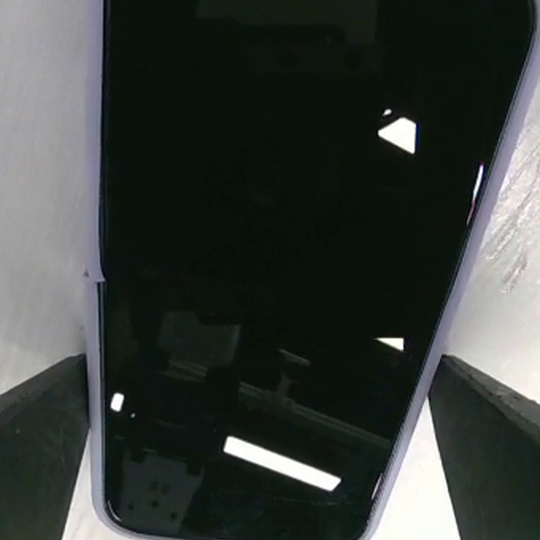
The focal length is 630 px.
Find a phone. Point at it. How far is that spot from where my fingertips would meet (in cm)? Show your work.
Where the fingertips would meet: at (260, 368), depth ~ 14.9 cm
Phone: at (312, 80), depth ~ 10.9 cm
Forward = object depth - fingertip depth = 10.9 - 14.9 = -4.0 cm
Right of the fingertips ~ 0.9 cm
Down from the fingertips ~ -5.5 cm
Straight-line distance = sqrt(forward**2 + right**2 + down**2) = sqrt((-4.0)**2 + 0.9**2 + (-5.5)**2) = 6.9 cm
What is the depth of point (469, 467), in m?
0.122
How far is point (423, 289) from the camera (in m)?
0.131
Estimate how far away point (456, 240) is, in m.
0.126
